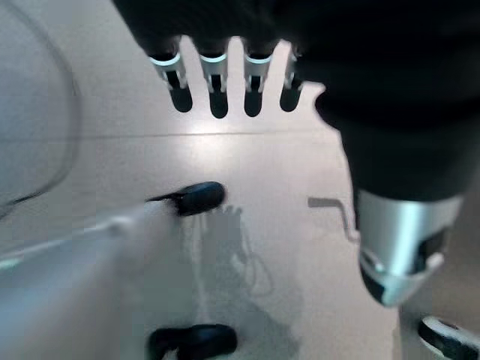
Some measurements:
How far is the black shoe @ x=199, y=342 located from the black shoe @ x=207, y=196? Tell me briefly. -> I'd say 0.32 meters.
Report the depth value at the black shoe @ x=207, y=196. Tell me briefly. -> I'd say 0.54 meters.
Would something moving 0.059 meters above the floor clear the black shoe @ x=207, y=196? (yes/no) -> yes
